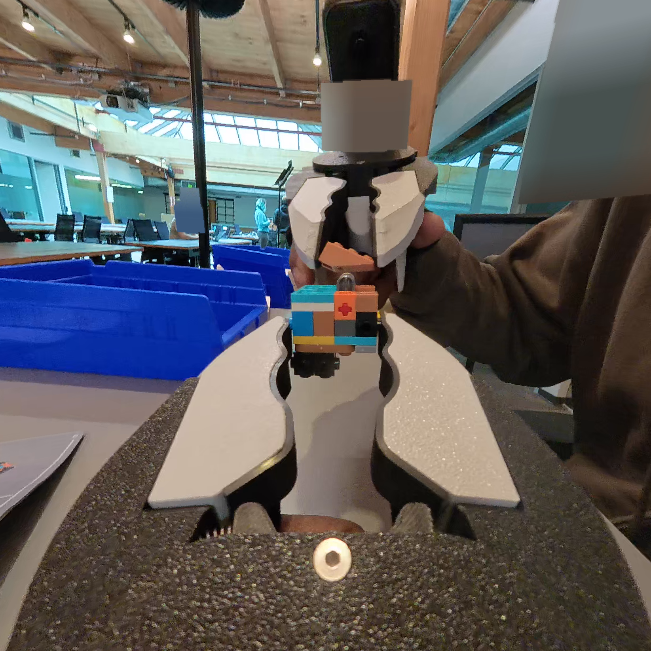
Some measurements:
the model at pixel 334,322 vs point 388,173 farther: point 388,173
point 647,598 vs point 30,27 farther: point 30,27
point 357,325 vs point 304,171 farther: point 304,171
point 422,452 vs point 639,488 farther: point 639,488
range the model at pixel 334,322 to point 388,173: 14 cm
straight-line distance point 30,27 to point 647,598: 687 cm
